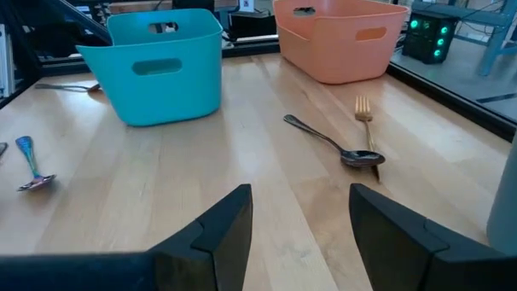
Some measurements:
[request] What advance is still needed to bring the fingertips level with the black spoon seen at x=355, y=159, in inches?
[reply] 7.3 in.
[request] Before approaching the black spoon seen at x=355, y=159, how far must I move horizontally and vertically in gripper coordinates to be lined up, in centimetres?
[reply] Right 7.9 cm; down 5.8 cm.
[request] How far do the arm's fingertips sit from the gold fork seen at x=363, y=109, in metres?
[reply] 0.337 m.
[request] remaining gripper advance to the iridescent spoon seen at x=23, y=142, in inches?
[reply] 10.1 in.
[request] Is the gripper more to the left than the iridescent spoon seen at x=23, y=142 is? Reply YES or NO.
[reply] NO.
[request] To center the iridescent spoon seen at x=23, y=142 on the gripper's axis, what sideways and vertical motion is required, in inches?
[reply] Left 13.8 in; down 2.5 in.
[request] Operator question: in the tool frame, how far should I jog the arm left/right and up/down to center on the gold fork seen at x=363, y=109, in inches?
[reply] Right 4.8 in; down 1.2 in.
